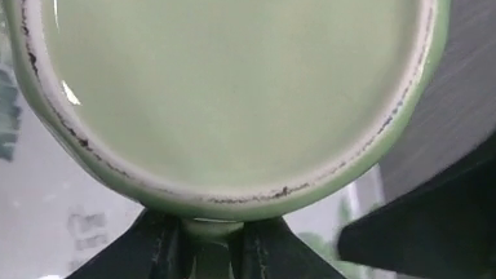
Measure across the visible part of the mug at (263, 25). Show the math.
Real size ~ 7.5 cm
Endpoints: (9, 25), (446, 25)
Size in pixels = 446 - 9 = 437 px
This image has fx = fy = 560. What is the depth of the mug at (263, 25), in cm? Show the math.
Depth = focal length * real size / size in pixels = 560 * 7.5 / 437 = 9.6 cm
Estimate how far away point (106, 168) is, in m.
0.099
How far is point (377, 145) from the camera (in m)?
0.098
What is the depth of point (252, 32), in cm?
9.5
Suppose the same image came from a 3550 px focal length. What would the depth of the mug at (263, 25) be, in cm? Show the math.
Depth = focal length * real size / size in pixels = 3550 * 7.5 / 437 = 60.9 cm
